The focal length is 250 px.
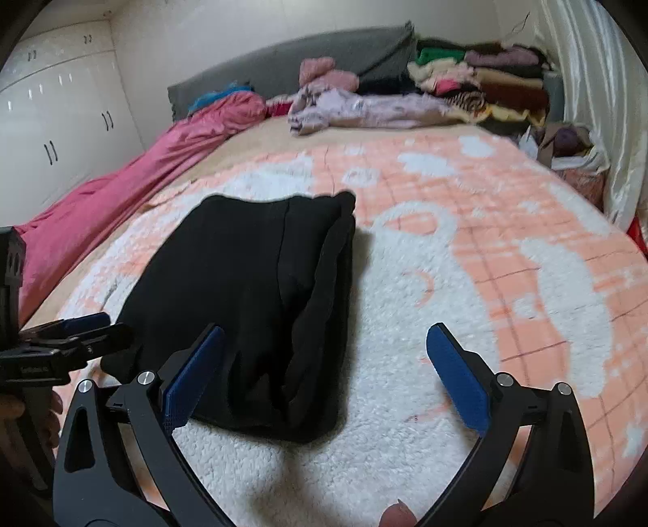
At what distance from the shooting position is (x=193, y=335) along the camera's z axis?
135 millimetres

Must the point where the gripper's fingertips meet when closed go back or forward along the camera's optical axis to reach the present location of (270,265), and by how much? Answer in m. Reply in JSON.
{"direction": "forward", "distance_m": 0.045}

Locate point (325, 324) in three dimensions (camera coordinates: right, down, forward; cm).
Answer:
(0.1, 3.9, 14.4)

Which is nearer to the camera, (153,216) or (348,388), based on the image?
(348,388)

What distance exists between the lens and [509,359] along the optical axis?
4.72 inches

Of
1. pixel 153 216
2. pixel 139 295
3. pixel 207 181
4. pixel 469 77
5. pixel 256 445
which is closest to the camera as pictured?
pixel 256 445

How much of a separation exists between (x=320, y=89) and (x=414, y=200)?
2.865 feet

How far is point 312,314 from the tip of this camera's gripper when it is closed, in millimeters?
18

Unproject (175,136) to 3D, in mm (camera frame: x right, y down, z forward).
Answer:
(-634, -521, 836)

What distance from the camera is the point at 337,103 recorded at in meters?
0.787

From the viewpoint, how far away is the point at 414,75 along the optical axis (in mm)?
1305

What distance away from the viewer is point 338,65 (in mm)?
1435

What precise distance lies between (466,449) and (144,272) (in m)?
0.293

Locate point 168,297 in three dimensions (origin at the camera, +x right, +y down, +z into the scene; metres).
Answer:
(-0.116, 0.029, 0.159)

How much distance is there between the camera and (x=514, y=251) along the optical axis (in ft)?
0.630

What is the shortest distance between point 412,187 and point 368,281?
18.3 centimetres

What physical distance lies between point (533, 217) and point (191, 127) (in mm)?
1279

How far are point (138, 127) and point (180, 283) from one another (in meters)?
3.090

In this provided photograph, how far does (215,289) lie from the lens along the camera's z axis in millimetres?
155

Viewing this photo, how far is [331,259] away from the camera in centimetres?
17.9

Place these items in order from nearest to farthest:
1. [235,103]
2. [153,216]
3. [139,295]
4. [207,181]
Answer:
[139,295] → [153,216] → [207,181] → [235,103]

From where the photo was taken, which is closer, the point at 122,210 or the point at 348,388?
the point at 348,388

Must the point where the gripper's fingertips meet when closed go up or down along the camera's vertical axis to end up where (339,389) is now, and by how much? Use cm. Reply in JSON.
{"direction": "down", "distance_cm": 4.5}

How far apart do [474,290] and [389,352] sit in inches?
3.41

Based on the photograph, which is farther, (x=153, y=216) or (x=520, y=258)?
(x=153, y=216)

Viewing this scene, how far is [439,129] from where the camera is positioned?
1.873ft

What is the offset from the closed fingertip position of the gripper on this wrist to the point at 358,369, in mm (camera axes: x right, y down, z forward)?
(21, 36, 20)
